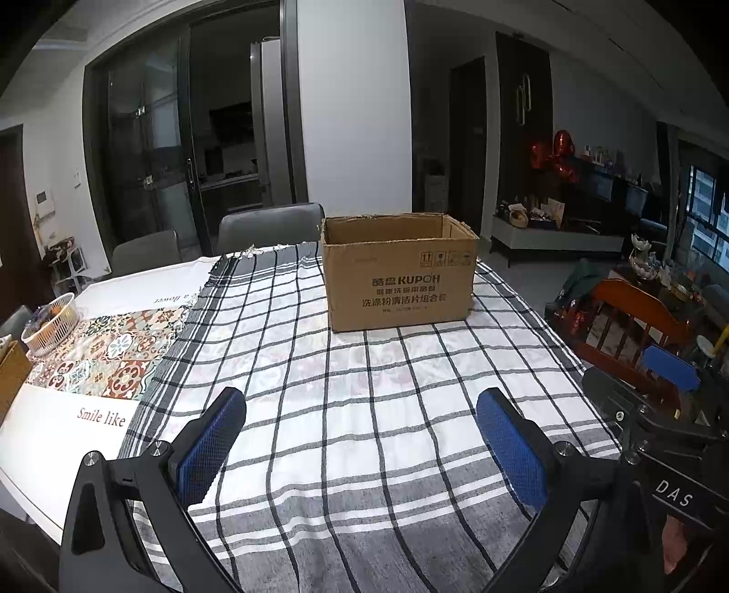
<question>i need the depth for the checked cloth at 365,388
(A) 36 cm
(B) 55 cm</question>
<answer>A</answer>
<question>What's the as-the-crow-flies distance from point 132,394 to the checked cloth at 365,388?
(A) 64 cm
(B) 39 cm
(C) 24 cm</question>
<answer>B</answer>
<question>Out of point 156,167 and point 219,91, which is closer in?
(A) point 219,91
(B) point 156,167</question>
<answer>B</answer>
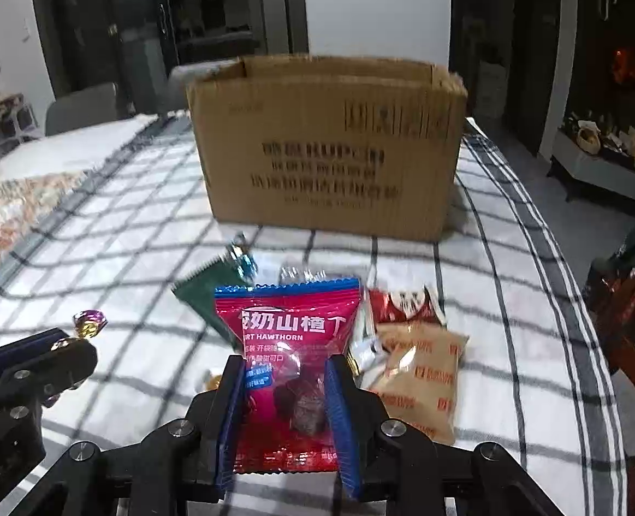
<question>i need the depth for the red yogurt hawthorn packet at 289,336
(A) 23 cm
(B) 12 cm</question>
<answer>B</answer>
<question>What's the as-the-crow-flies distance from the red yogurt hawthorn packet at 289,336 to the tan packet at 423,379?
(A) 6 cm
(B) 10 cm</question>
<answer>B</answer>
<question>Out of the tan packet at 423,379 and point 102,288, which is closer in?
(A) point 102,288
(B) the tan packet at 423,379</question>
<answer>B</answer>
